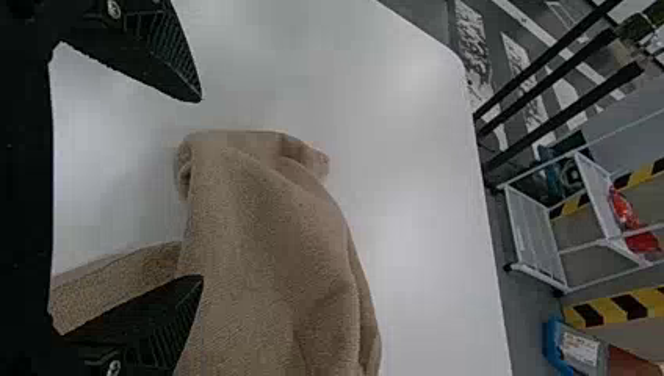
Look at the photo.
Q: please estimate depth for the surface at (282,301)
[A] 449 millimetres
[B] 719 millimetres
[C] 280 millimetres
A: C
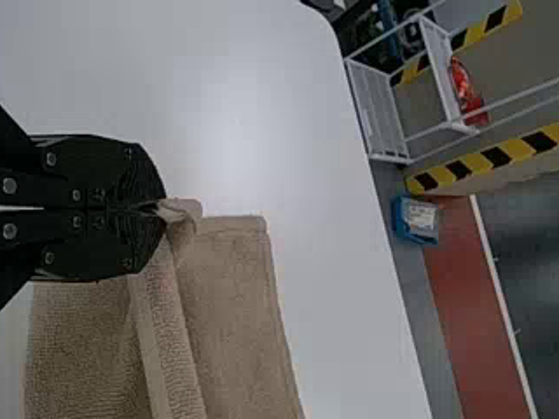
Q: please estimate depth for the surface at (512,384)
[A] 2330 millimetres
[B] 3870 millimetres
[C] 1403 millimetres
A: A
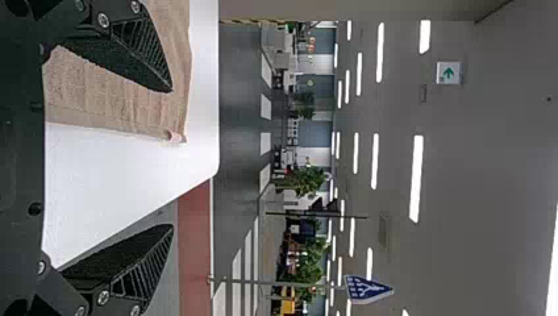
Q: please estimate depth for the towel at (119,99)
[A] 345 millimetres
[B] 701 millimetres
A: A
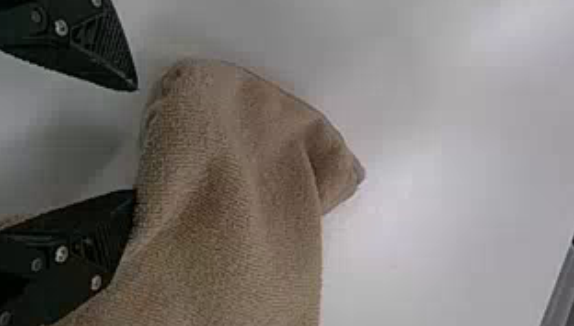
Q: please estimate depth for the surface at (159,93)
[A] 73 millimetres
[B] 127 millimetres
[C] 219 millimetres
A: C
